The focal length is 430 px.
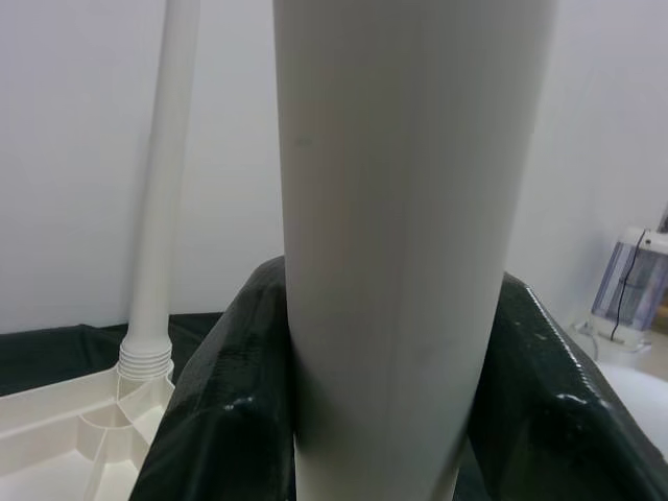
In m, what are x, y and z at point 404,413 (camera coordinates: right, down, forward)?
(0.009, 0.024, 0.061)

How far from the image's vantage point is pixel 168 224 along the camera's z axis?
1.264ft

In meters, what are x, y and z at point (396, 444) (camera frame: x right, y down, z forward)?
(0.009, 0.029, 0.064)

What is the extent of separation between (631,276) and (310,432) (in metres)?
1.262

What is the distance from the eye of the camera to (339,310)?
0.057 metres

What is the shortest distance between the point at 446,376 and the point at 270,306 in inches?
1.10

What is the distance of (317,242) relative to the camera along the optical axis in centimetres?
5.7

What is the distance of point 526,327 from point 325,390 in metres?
0.031

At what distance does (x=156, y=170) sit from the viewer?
37.1 cm

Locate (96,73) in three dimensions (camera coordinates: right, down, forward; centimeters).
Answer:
(-24.2, -17.5, 42.3)

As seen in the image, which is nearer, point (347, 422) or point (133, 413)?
point (347, 422)

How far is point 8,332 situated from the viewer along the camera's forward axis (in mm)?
432

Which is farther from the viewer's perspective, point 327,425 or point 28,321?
point 28,321

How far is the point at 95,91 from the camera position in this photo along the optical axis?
0.427 m

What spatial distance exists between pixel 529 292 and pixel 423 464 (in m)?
0.032

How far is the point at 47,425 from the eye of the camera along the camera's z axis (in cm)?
36.4

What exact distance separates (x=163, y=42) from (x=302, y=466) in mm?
377

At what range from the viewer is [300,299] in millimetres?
61

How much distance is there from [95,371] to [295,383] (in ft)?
1.531

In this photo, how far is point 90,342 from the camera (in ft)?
1.524
